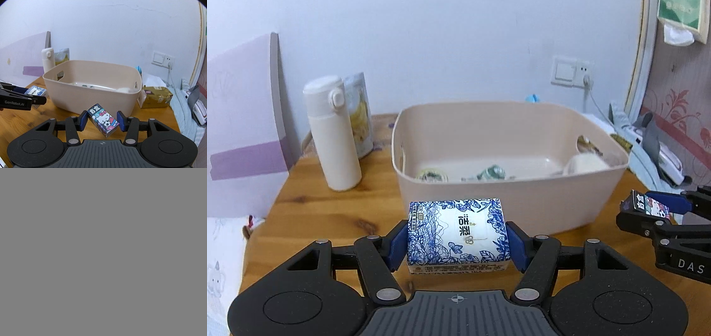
For this photo, is the little cartoon box @ (x=102, y=119) or the gold pack @ (x=155, y=97) closer to the camera?

It looks like the little cartoon box is nearer.

Depth order question: does the point at (x=116, y=71) come after the point at (x=93, y=28) going away from the camera? Answer yes or no.

No.

Distance from camera: which is greater, the point at (x=79, y=23) or the point at (x=120, y=71)?

Farther: the point at (x=79, y=23)

Work out how far the point at (x=129, y=10) is from the camera's viewpoint. A rough figure will do.

427 mm, roughly.

Depth of the point at (x=164, y=118) from the viewer? A rough figure will do.

Maybe 293 mm.

Is the point at (x=165, y=135) in excess of 100 mm from the lens? Answer yes or no.

No.

Compute the norm of the vector from the gold pack @ (x=155, y=97) to the point at (x=120, y=71). A rough figure will do.

Around 168 mm, point to point.

